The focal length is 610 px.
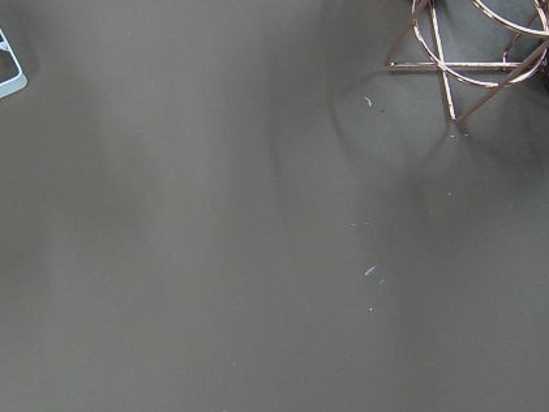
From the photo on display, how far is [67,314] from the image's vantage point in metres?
0.340

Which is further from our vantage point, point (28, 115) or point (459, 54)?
point (459, 54)

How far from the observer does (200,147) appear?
37.7 centimetres

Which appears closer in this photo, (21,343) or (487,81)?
(21,343)

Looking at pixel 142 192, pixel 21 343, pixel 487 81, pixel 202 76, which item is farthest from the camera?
pixel 487 81

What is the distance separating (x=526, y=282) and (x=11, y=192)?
317mm

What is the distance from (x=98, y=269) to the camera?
349 mm

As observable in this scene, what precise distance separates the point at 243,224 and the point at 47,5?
0.195 meters

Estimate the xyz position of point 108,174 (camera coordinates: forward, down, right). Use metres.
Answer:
(0.364, -0.019, -0.101)

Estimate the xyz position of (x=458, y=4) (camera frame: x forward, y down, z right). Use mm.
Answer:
(432, -143, 131)

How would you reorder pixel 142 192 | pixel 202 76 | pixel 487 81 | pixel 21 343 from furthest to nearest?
pixel 487 81 > pixel 202 76 > pixel 142 192 > pixel 21 343

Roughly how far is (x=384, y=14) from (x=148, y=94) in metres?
0.174

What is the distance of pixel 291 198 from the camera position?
0.377 metres

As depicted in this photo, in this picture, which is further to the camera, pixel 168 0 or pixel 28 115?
pixel 168 0

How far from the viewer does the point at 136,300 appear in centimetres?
34.8

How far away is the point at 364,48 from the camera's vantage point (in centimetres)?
41.2

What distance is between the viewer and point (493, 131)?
0.410 meters

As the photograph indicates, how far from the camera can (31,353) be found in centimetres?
33.2

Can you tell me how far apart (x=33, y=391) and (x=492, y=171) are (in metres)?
0.307

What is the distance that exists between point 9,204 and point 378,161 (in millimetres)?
228

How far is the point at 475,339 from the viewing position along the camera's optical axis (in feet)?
1.217

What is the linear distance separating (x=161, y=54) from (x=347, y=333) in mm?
211

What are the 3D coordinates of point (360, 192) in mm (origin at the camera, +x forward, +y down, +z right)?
(385, -9, 54)
